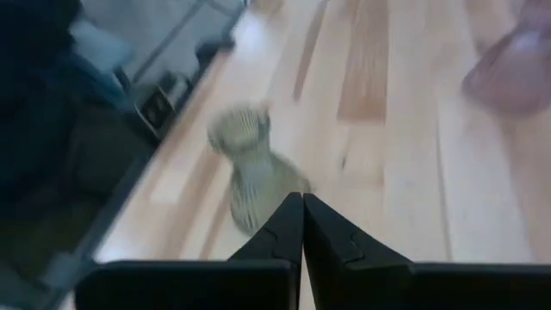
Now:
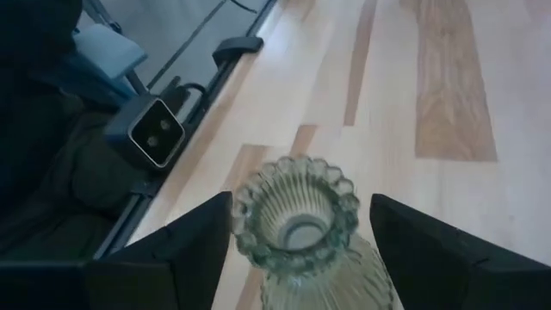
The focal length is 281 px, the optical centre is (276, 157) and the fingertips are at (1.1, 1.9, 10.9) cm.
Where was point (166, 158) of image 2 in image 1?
[160, 131]
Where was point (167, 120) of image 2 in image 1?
[162, 103]
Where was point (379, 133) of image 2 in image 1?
[315, 106]
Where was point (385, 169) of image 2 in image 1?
[316, 131]
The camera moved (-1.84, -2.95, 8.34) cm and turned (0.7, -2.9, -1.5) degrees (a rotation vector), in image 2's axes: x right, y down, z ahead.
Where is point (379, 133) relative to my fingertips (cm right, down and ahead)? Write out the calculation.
In image 1: (315, 106)
Lens distortion: small
With the camera's turn undone = (315, 106) rotated by (-0.7, 2.9, 1.5) degrees = (331, 110)
Disparity in x = 331 - 379 = -48 px
Pixels from centre = 331 - 276 = 55 px
Depth = (focal length * move right - pixels from centre * move ahead) / disparity = (281 * (-1.84) - 55 * 8.34) / (-48) = (-517.04 - 458.7) / (-48) = -975.74 / (-48) = 20.3 cm
Right of the camera = (x - centre x) * depth / focal length = (379 - 276) * 20.3 / 281 = 7.4 cm
Down from the camera = (y - centre y) * depth / focal length = (133 - 157) * 20.3 / 281 = -1.7 cm
Offset = (right, down, depth) - fingertips = (7.4, -1.7, 20.3) - (1.1, 1.9, 10.9) = (6.3, -3.6, 9.4) cm
Would closing now pinch that exact spot? no
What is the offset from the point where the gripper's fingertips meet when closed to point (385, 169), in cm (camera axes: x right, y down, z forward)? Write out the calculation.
In image 1: (316, 131)
Lens distortion: small
With the camera's turn undone = (316, 131) rotated by (-0.7, 2.9, 1.5) degrees = (331, 136)
Disparity in x = 331 - 385 = -54 px
Pixels from centre = 331 - 276 = 55 px
Depth = (focal length * move right - pixels from centre * move ahead) / disparity = (281 * (-1.84) - 55 * 8.34) / (-54) = (-517.04 - 458.7) / (-54) = -975.74 / (-54) = 18.1 cm
Right of the camera = (x - centre x) * depth / focal length = (385 - 276) * 18.1 / 281 = 7.0 cm
Down from the camera = (y - centre y) * depth / focal length = (169 - 157) * 18.1 / 281 = 0.8 cm
Offset = (right, down, depth) - fingertips = (7.0, 0.8, 18.1) - (1.1, 1.9, 10.9) = (5.9, -1.1, 7.2) cm
Would closing now pinch that exact spot? no
